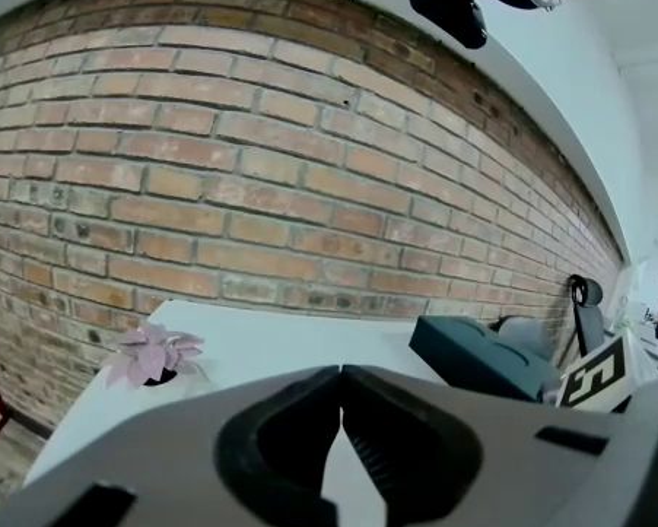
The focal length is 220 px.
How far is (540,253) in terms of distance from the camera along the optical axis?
2.063 ft

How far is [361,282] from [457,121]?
17.84 inches

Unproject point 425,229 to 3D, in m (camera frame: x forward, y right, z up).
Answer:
(0.471, 0.219, 0.077)

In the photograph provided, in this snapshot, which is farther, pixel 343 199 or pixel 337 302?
pixel 337 302

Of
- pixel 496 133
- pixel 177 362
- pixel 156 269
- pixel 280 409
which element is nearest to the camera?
pixel 280 409

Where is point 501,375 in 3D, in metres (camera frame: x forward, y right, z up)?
(0.219, 0.218, -0.146)

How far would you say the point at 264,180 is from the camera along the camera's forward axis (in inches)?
14.51

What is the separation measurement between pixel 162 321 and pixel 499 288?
86.1 cm

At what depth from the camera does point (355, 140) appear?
388mm

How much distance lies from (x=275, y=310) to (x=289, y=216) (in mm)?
185

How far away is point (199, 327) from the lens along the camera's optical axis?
31.2 cm

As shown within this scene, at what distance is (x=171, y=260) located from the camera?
1.177 ft

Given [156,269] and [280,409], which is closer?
[280,409]

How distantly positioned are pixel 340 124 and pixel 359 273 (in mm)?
299

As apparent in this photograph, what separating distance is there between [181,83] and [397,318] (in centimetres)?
66.7

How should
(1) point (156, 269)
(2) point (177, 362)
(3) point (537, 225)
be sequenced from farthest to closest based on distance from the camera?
(3) point (537, 225), (1) point (156, 269), (2) point (177, 362)

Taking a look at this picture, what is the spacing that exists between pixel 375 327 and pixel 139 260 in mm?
490

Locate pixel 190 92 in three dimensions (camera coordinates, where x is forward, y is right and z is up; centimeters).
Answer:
(29.6, -24.9, 30.1)

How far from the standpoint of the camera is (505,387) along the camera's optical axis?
20.8 cm

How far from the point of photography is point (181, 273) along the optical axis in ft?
1.210

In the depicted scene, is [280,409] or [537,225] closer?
[280,409]

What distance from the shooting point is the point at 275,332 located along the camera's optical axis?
35.9cm

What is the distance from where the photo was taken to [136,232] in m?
0.331
